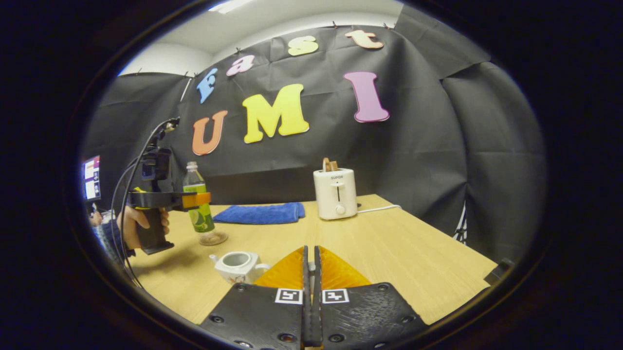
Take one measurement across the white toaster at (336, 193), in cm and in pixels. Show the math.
Actual span ≈ 12.3 cm
Endpoints: (315, 195), (355, 192)
Span in pixels = √((355 − 315)² + (195 − 192)²) = 40 px
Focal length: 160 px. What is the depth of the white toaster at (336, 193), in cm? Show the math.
Depth = focal length × actual span / span in pixels = 160 × 12.3 / 40 = 49.2 cm
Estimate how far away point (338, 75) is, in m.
0.62
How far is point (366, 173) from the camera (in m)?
0.67
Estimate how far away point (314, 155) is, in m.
0.68
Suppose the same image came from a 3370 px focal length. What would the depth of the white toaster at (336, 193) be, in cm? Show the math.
Depth = focal length × actual span / span in pixels = 3370 × 12.3 / 40 = 1036.3 cm
